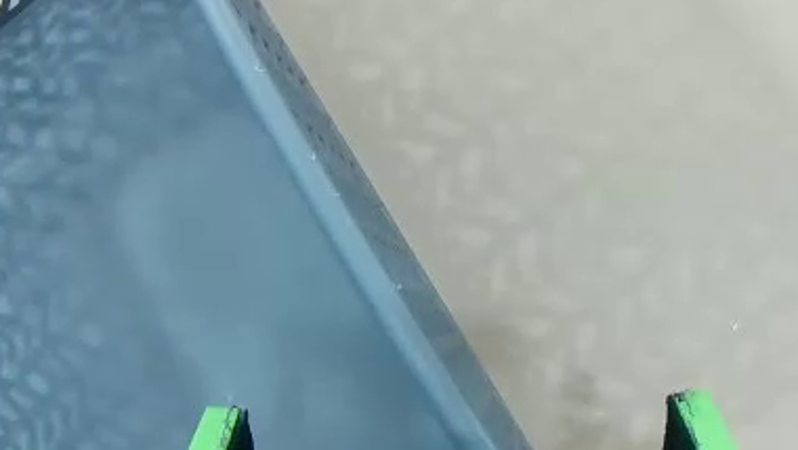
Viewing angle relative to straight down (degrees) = 12
